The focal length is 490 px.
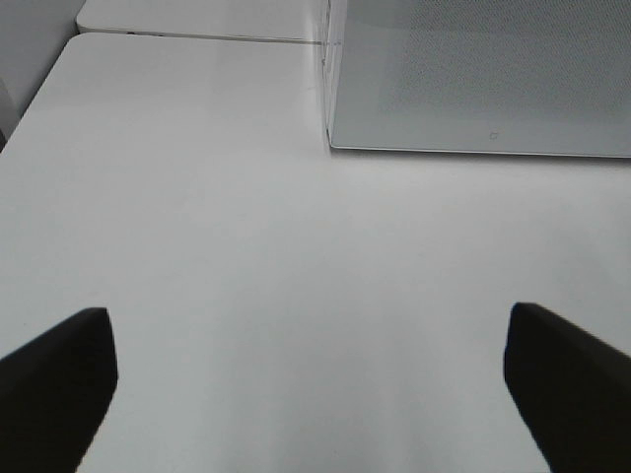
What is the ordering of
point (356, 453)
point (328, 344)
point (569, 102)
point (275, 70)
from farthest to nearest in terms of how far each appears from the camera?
point (275, 70) → point (569, 102) → point (328, 344) → point (356, 453)

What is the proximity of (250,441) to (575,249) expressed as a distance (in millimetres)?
321

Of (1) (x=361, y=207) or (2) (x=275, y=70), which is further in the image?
(2) (x=275, y=70)

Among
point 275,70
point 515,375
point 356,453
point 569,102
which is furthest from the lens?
point 275,70

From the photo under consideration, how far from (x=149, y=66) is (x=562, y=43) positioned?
460 millimetres

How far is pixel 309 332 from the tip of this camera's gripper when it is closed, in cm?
26.2

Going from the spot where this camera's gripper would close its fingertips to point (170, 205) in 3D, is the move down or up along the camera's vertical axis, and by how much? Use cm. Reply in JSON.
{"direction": "up", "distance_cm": 4.1}

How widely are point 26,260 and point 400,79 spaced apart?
355mm

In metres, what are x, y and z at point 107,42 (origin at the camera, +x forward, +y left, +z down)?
(0.642, 0.269, -0.225)

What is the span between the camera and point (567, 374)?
0.097 m

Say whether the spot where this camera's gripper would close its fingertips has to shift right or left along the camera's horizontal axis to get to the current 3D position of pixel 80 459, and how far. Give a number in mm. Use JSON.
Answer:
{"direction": "left", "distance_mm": 50}

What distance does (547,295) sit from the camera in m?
0.407

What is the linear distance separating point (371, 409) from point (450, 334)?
0.087 metres

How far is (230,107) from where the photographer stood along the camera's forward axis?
56.2cm

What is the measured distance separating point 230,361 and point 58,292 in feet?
0.496

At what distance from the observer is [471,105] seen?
45.9cm

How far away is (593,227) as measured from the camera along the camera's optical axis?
1.496 ft

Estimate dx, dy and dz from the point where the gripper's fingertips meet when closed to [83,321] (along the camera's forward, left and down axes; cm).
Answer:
(-1.5, 5.0, -0.9)

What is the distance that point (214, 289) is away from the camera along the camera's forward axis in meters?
0.397

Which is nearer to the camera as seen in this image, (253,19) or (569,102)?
(569,102)

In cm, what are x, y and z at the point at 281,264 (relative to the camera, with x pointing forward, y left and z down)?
(41.8, 2.8, 4.3)

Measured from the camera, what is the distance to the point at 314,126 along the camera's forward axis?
54.7 centimetres

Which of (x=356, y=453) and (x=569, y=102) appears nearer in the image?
(x=356, y=453)

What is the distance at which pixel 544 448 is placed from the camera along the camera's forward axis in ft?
0.348

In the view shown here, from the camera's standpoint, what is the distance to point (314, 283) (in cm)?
40.7

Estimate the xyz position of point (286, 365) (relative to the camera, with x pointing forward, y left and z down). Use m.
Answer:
(0.357, 0.020, 0.110)

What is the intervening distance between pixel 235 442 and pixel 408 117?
31.8cm
